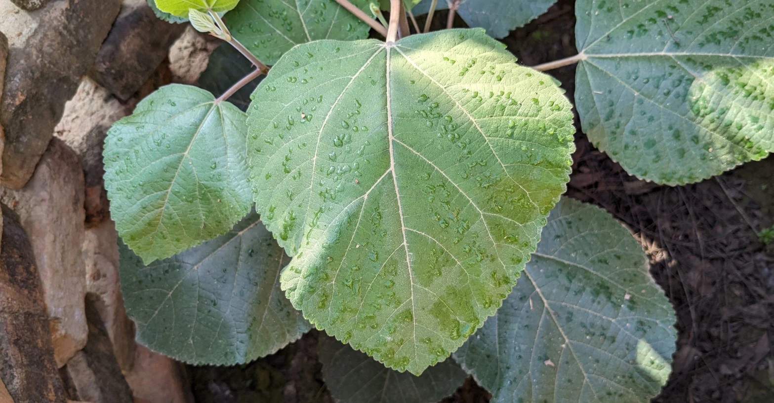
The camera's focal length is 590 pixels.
- How broad is the large green leaf seen at (405, 185), in inches?
- about 5.9 inches
- How broad is the dark green leaf seen at (214, 299), in inches?
- about 4.5 inches
- How broad is the plant stem seen at (559, 62), in inches?
- about 0.2 inches
- Is it the large green leaf seen at (405, 185) or the plant stem seen at (559, 62) that's closer to the camera?
- the large green leaf
- depth of the dark green leaf seen at (214, 299)
(in inches)
- about 16.7 inches
